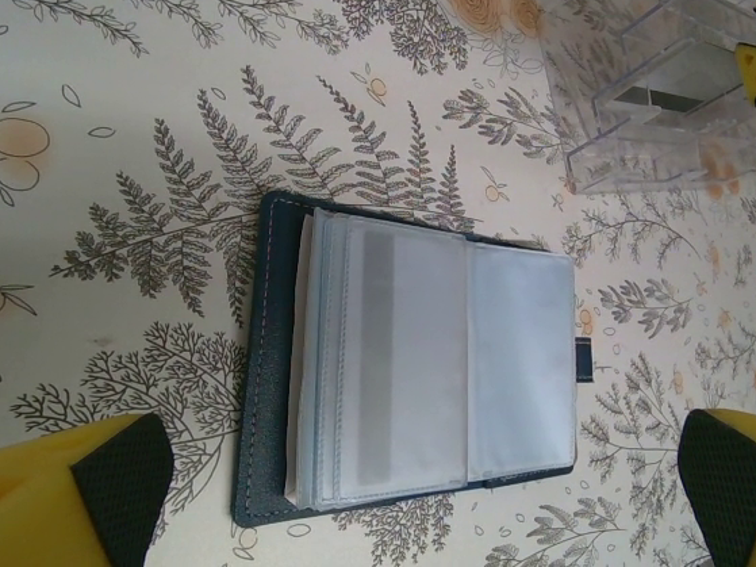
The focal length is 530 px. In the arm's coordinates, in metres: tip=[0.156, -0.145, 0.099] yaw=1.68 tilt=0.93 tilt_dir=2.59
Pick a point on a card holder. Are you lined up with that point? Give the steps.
Card holder: at (422, 364)
Spot straight below the gripper: (243, 410)
Offset right in the image ≈ 0.063 m
Offset up in the image ≈ 0.012 m
Image right, in the arm's axes = (cos(yaw), sin(yaw)) = (cos(1.68), sin(1.68)) = (-0.109, 0.994)
Image up, in the arm's axes = (-sin(yaw), cos(yaw)) = (-0.994, -0.109)
Move = offset right × image right + offset up × image up = 0.063 × (-0.109, 0.994) + 0.012 × (-0.994, -0.109) = (-0.019, 0.061) m
Target = tip + move = (0.156, -0.145) + (-0.019, 0.061) = (0.137, -0.084) m
Distance to move = √((-0.019)² + 0.061²) = 0.064 m
Lined up (within 0.02 m)? 0.064 ≥ 0.02, so no
